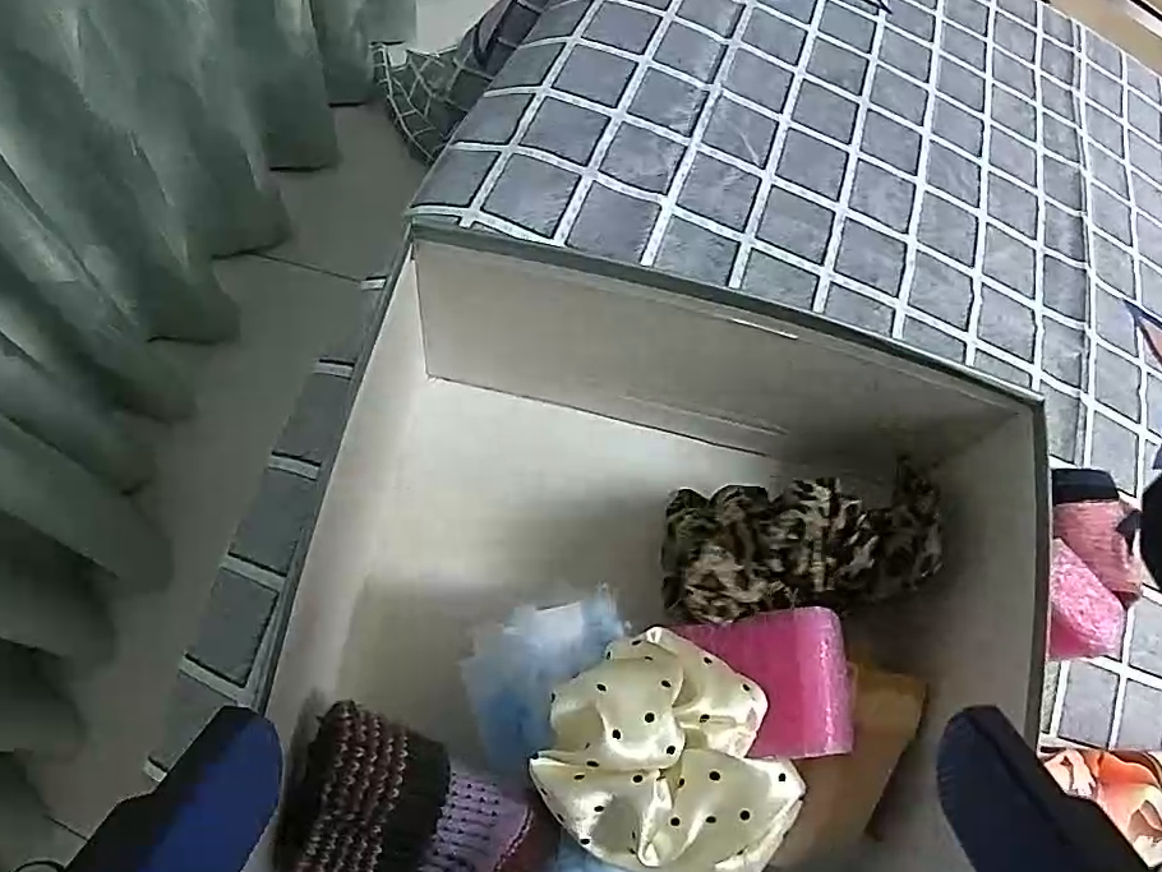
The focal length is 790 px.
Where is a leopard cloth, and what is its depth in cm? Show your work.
Pixel: (751, 549)
Edge pixels: (793, 482), (808, 604)
Span in the image = √((808 - 793)² + (604 - 482)²) = 123 px
True span ≈ 3.7 cm
Distance = focal length × true span / span in the image = 790 × 3.7 / 123 = 23.8 cm
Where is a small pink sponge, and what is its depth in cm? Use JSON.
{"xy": [1084, 624], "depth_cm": 23.1}
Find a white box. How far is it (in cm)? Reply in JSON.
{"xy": [538, 395], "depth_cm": 28.8}
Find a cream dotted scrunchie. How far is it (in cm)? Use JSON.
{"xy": [651, 780], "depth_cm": 18.6}
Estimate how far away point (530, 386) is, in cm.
28.4
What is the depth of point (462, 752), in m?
0.252
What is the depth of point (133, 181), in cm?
56.3
